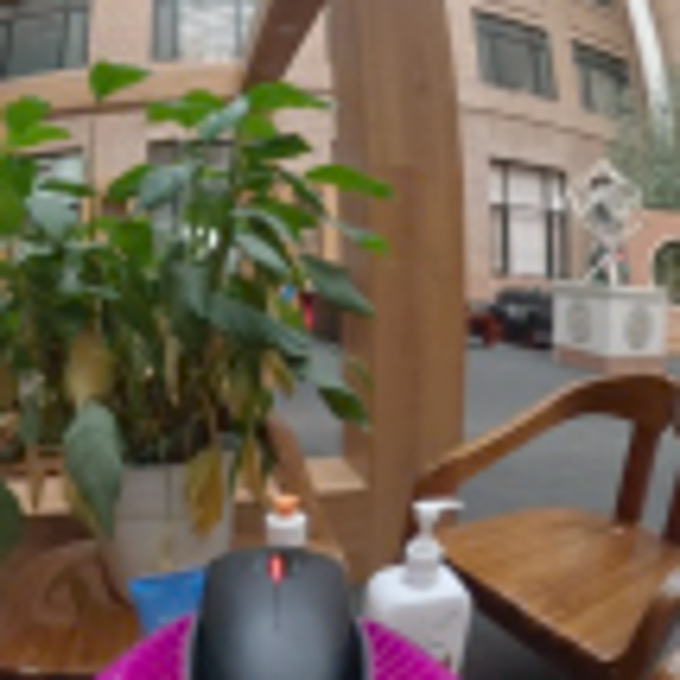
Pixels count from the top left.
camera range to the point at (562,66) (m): 7.84
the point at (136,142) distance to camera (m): 6.19
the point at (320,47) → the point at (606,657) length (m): 7.13
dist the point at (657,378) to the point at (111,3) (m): 7.34
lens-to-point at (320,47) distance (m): 6.40
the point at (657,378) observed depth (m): 1.18
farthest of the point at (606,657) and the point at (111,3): point at (111,3)
